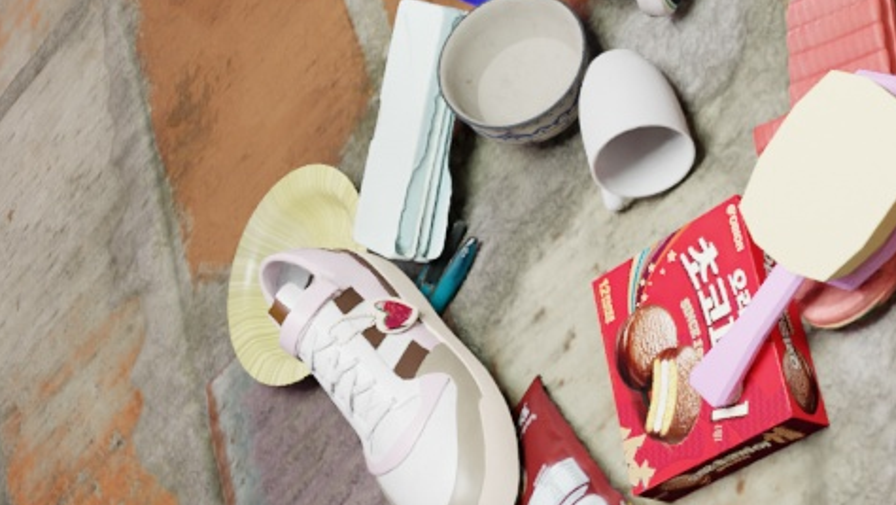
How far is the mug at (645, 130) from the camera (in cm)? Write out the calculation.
Endpoints: (608, 51), (656, 196)
True size ≈ 10.7 cm
Size in the image = √((656 - 608)² + (196 - 51)²) = 153 px
Focal length ≈ 1730 px
Distance = focal length × true size / size in the image = 1730 × 10.7 / 153 = 121.0 cm
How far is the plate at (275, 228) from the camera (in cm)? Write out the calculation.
Endpoints: (331, 165), (251, 378)
True size ≈ 19.0 cm
Size in the image = √((331 - 251)² + (378 - 165)²) = 228 px
Distance = focal length × true size / size in the image = 1730 × 19.0 / 228 = 144.2 cm
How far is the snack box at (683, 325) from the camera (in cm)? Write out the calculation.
Endpoints: (642, 250), (745, 465)
True size ≈ 15.3 cm
Size in the image = √((745 - 642)² + (465 - 250)²) = 238 px
Distance = focal length × true size / size in the image = 1730 × 15.3 / 238 = 111.2 cm
